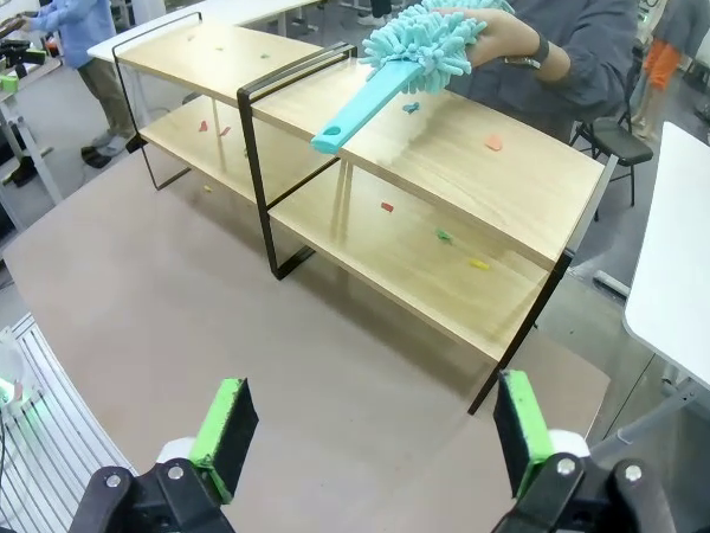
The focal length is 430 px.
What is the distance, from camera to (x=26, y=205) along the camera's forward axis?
2.109 metres

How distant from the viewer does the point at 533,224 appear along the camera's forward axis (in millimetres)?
365

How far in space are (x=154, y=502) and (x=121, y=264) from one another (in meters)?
0.801

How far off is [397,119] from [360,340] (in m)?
0.352

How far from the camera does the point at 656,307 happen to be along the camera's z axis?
733mm

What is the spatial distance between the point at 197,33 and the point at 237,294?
0.487 m

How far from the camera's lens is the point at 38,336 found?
80.8 cm

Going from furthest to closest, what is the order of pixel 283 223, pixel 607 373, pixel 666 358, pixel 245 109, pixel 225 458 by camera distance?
pixel 607 373 > pixel 666 358 > pixel 283 223 > pixel 245 109 > pixel 225 458

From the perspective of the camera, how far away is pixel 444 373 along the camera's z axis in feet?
2.072

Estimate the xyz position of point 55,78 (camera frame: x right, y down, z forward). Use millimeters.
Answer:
(-3115, -1973, 3376)

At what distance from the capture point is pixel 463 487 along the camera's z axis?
0.520 metres

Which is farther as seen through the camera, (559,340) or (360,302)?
(559,340)

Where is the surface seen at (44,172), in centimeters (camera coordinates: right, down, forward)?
(-164.8, -51.1, 181.8)

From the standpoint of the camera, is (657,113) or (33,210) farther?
(657,113)

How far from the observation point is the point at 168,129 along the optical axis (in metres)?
0.782

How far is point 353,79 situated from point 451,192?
0.790 ft

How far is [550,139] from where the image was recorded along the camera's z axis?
1.472ft

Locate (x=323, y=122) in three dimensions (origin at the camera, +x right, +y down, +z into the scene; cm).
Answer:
(-3.5, -16.1, 46.1)

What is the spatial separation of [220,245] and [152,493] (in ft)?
2.455

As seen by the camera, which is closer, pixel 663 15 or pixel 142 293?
pixel 142 293

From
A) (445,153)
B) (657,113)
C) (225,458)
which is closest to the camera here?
(225,458)

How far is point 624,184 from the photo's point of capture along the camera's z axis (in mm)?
2317

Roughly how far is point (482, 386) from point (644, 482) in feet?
1.856
